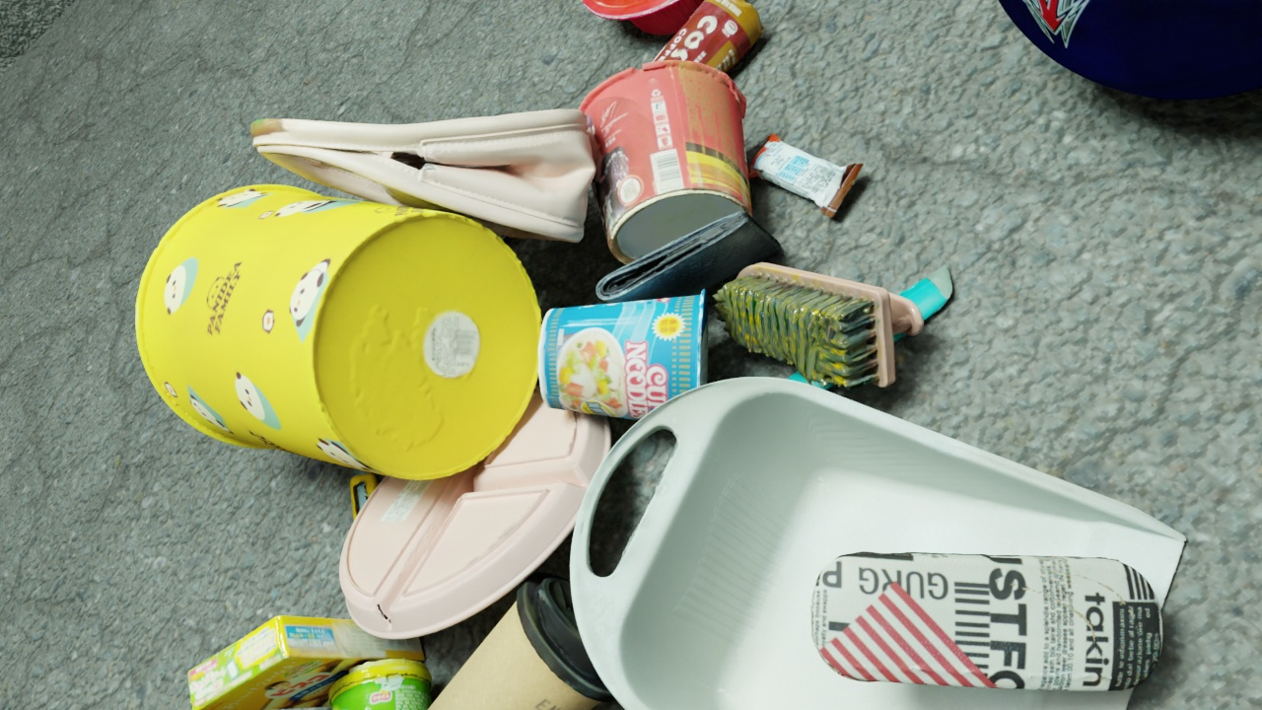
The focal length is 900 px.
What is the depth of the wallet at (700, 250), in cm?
65.7
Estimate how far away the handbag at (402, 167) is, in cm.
67.3
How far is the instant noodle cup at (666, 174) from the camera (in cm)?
69.0
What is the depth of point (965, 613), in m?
0.407
